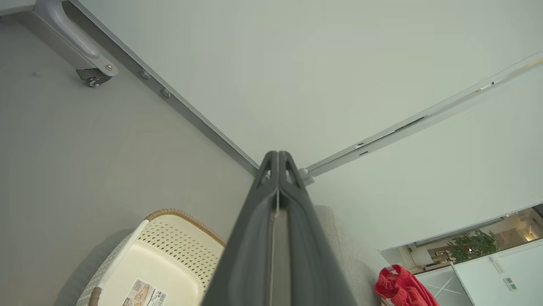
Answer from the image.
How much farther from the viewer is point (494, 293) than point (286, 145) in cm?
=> 158.1
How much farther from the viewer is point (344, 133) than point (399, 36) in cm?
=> 22.3
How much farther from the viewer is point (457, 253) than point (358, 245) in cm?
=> 293.5
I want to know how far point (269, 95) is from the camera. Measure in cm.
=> 70.2
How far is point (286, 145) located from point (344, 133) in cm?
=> 22.9
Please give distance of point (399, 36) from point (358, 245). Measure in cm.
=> 62.6
